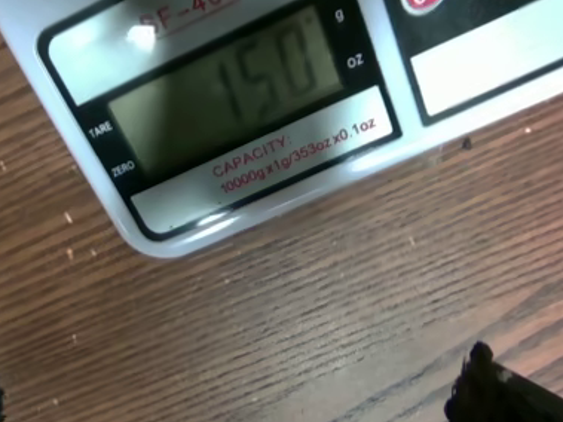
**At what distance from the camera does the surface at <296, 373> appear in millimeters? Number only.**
152

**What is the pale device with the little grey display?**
It's a digital weighing scale.

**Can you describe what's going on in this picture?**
A digital scale sits on a brown wooden surface, with its display and printed labels at the top of the view. A few tiny pale specks are scattered over the wood, and a dark shape pokes in at the lower right corner.

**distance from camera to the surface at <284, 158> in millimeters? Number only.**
118

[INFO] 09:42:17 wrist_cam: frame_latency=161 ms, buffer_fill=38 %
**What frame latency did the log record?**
The log recorded a frame latency of 161 ms.

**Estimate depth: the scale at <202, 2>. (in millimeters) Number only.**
103

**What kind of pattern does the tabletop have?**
It has a brown wood grain with darker streaks running across it.

